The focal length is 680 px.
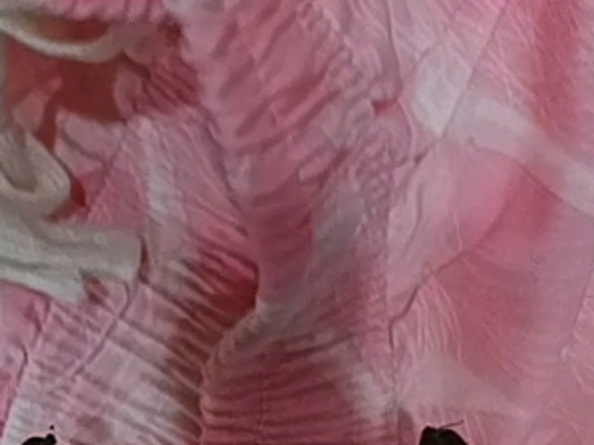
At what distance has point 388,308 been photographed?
136 millimetres

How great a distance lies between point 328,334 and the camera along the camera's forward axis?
0.405ft

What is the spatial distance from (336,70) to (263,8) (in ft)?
0.067

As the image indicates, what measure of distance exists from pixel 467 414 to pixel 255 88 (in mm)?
94

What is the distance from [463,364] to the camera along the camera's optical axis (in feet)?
0.459

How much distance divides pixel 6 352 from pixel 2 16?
0.204ft

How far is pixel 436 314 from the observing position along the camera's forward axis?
140 millimetres

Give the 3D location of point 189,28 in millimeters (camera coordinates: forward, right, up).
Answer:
(73, -12, 22)

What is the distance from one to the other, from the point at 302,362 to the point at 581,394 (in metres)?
0.072

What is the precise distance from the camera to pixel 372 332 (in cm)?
13.1

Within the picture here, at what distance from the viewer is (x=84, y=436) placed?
0.123m

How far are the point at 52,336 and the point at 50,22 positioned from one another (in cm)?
5.8

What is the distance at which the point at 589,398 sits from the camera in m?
0.149

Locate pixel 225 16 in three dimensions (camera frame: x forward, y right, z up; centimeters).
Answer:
(7.5, -0.8, 2.4)

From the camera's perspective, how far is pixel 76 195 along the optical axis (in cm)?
12.4

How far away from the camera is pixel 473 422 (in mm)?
144

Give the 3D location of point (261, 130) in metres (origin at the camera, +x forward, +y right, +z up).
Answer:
(0.085, -0.005, 0.012)

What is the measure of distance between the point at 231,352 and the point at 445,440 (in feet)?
0.131
